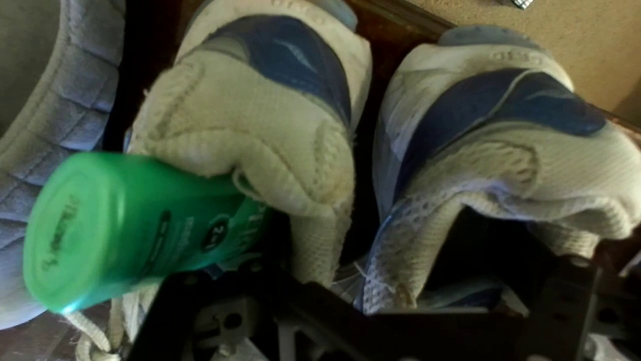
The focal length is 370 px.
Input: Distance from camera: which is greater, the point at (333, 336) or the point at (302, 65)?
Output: the point at (302, 65)
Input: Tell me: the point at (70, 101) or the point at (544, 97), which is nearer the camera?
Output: the point at (544, 97)
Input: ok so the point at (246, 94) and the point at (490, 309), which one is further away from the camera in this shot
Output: the point at (490, 309)
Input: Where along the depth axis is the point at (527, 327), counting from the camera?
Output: approximately 7.8 centimetres
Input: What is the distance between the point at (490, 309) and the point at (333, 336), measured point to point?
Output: approximately 12.2 centimetres
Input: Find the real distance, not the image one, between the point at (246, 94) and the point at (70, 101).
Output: approximately 9.3 centimetres
